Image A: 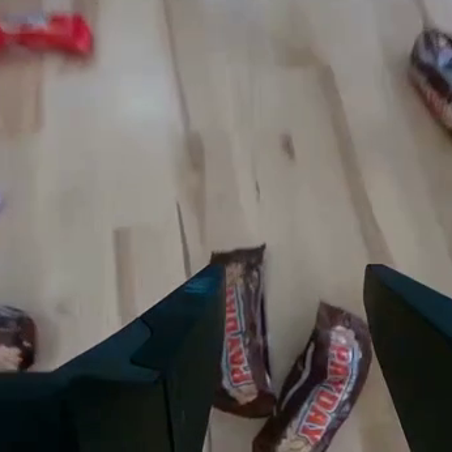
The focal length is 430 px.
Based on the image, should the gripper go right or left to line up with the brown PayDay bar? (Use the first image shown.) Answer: right
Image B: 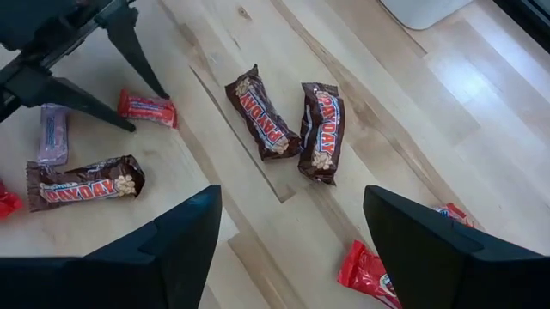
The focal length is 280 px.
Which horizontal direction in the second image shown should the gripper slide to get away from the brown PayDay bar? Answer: right
